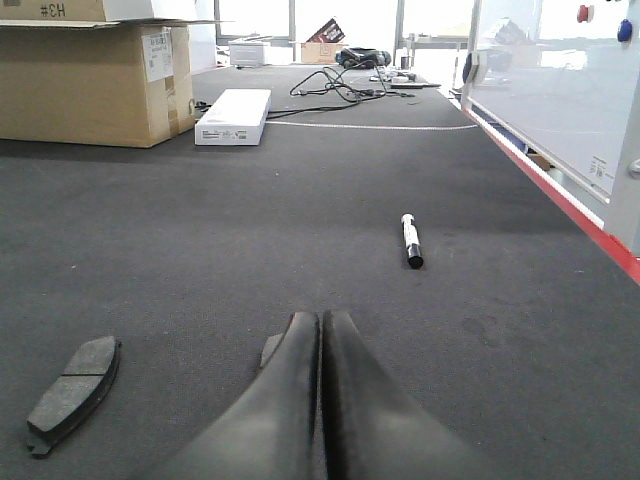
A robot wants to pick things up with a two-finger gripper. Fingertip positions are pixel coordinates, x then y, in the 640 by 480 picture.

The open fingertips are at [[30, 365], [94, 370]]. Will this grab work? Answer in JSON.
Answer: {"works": false, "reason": "finger_hits_object"}

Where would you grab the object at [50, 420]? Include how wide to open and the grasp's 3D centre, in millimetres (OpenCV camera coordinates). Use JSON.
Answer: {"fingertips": [[44, 386], [120, 387]], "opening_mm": 56, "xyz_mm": [-174, 120, 371]}

